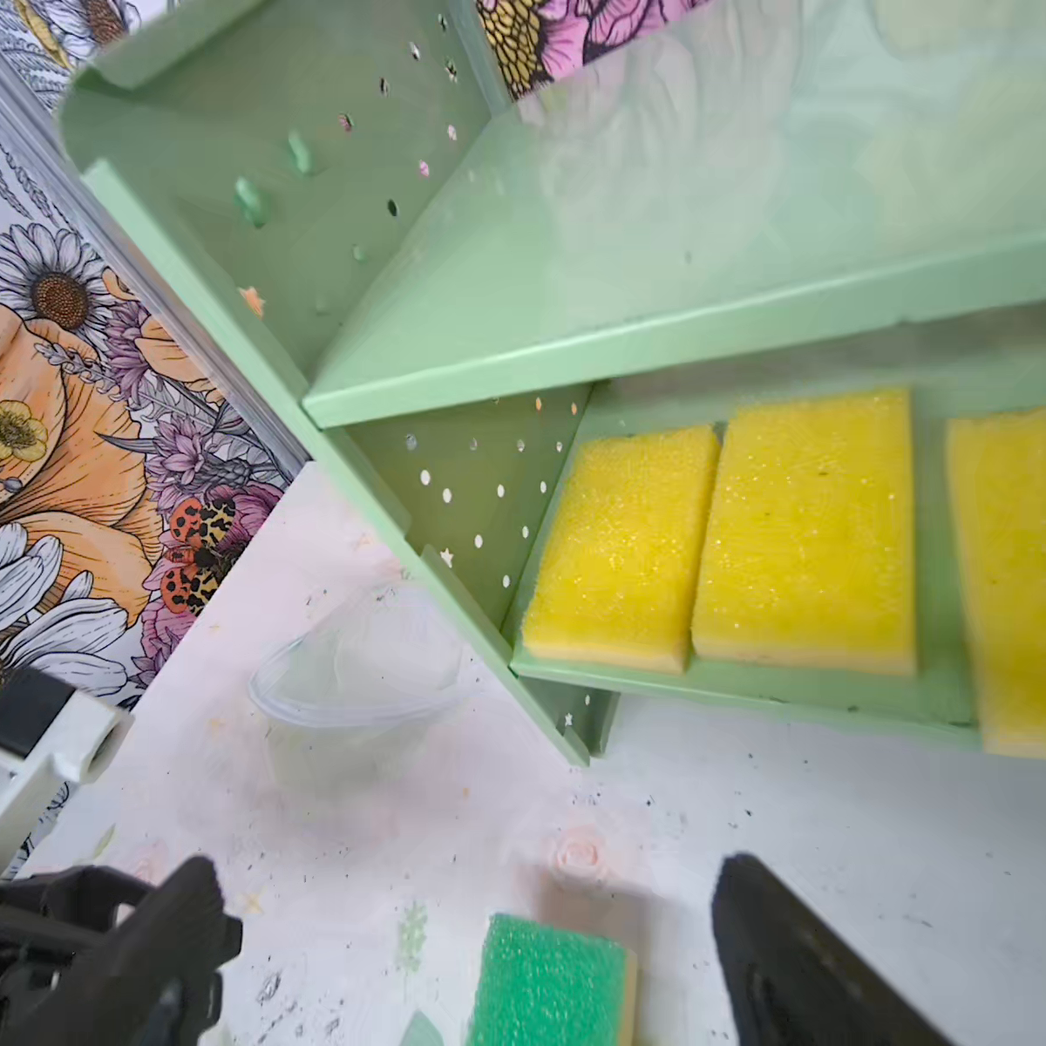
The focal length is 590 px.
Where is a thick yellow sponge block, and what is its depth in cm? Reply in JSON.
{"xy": [608, 612], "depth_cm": 24.1}
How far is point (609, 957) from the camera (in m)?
0.262
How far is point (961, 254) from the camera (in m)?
0.089
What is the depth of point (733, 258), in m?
0.115
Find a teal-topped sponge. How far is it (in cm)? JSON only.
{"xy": [556, 982], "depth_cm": 26.6}
